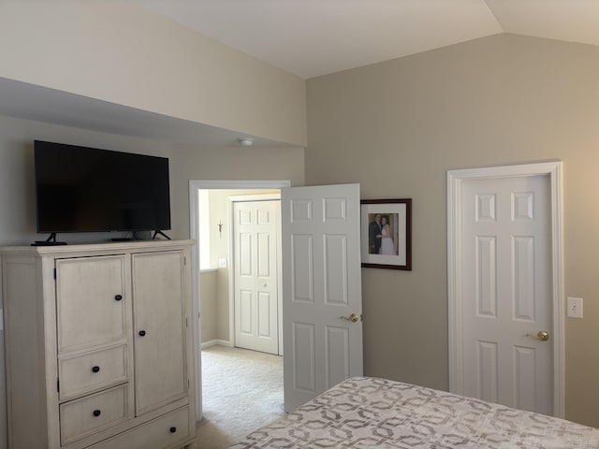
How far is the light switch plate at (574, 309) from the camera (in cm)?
290.6
